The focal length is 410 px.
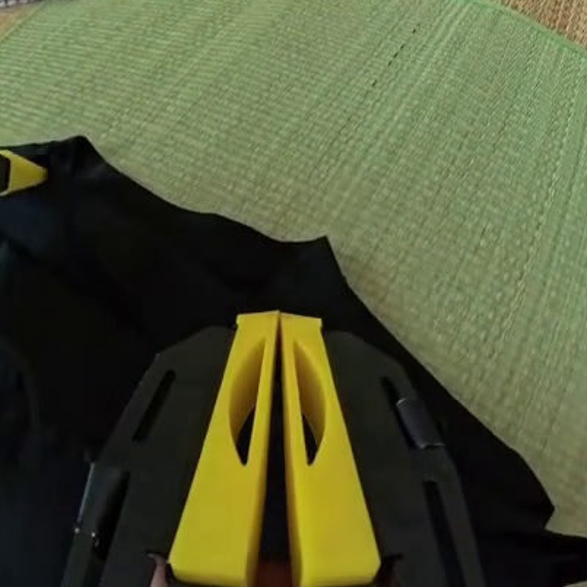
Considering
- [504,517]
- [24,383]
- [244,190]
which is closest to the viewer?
[504,517]

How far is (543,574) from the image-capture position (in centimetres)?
19.1

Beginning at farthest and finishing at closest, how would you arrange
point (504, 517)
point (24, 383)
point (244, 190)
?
point (244, 190) > point (24, 383) > point (504, 517)

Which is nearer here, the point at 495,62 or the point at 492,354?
the point at 492,354

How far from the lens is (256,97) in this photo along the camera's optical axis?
353 mm

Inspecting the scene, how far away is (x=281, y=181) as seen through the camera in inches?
12.57

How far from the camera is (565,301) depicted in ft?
0.895

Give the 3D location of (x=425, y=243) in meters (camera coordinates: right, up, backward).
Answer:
(0.097, 0.038, -0.294)

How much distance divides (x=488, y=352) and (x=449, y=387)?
0.039 meters

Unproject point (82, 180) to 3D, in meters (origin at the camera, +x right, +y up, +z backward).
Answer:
(-0.182, 0.101, -0.322)

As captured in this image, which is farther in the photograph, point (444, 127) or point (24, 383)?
point (444, 127)

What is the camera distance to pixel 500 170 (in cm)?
31.5

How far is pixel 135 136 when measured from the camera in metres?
0.347

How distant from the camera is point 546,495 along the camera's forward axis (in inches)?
8.61

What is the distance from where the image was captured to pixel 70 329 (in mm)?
271

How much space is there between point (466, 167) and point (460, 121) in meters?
0.050

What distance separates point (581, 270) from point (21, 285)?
0.446m

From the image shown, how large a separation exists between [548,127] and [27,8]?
717 millimetres

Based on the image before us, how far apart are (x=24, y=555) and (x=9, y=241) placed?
0.248 meters

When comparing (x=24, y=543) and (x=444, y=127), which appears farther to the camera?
(x=444, y=127)

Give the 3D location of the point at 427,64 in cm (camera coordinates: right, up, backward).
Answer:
(13.1, 22.5, -35.7)

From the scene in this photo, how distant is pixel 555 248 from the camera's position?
28.9cm

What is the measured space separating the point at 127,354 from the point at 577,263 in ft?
1.144
